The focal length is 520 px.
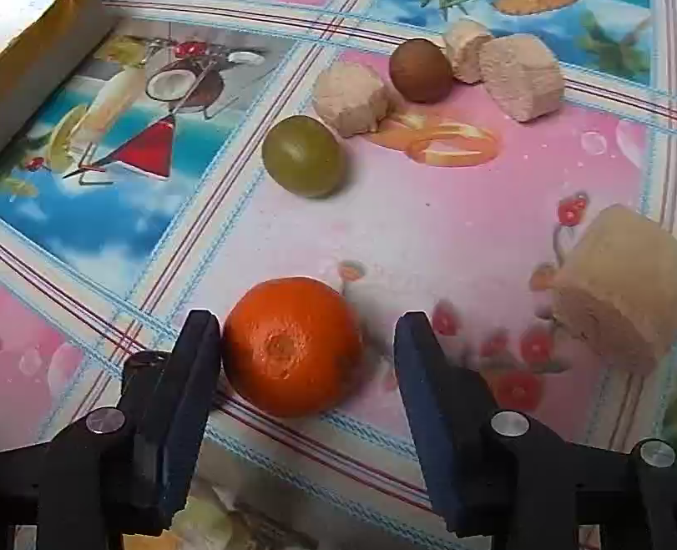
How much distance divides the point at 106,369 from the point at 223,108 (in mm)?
108

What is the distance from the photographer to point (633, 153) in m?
0.151

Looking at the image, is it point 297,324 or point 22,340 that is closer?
point 297,324

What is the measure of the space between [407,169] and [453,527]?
0.381ft

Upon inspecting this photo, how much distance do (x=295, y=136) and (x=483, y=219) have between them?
63 mm

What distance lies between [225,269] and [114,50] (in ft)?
0.476

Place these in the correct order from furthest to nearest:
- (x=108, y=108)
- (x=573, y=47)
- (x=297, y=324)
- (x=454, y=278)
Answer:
(x=108, y=108), (x=573, y=47), (x=454, y=278), (x=297, y=324)

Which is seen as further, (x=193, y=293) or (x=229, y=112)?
(x=229, y=112)

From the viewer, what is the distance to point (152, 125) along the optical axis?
7.54 inches

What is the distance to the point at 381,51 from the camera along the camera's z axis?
18.8 cm

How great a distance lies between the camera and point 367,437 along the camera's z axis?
0.131 m

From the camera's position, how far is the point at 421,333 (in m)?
0.113

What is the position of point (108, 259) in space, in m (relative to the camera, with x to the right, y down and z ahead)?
(-0.080, -0.003, 0.168)

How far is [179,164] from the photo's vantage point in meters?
0.180

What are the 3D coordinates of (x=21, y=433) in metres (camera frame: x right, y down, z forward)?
(-0.103, 0.058, 0.143)

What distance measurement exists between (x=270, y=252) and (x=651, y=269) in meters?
0.109

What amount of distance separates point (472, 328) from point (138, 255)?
0.110 metres

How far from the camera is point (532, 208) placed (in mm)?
150

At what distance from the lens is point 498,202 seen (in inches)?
6.03

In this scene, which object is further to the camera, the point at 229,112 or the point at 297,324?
the point at 229,112

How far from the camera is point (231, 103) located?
0.618ft

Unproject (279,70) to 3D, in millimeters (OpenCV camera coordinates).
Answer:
(-23, -81, 192)

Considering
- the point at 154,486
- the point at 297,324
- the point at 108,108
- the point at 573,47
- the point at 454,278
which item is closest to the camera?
the point at 154,486
